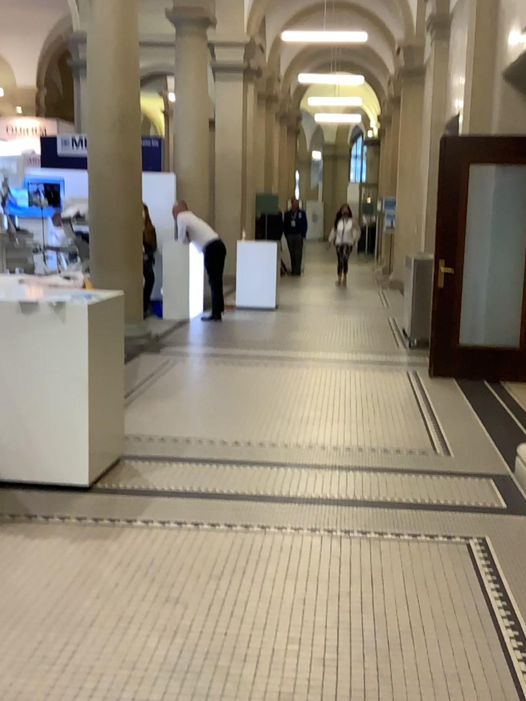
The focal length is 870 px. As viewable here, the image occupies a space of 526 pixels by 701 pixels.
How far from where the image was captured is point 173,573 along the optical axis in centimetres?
347

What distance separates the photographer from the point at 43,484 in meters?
4.55

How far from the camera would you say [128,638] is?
296 cm

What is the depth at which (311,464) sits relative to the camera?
481 cm

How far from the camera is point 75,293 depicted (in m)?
4.59

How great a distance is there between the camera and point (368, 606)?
322cm

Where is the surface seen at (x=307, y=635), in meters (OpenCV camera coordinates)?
(0.15, 0.98, 3.00)

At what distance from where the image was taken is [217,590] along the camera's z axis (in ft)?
10.9

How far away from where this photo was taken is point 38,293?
4.59 metres

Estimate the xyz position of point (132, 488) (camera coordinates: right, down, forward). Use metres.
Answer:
(-0.66, 0.70, 4.46)

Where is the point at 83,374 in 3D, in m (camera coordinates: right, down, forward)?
(-0.92, 0.12, 4.49)

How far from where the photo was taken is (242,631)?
9.93ft
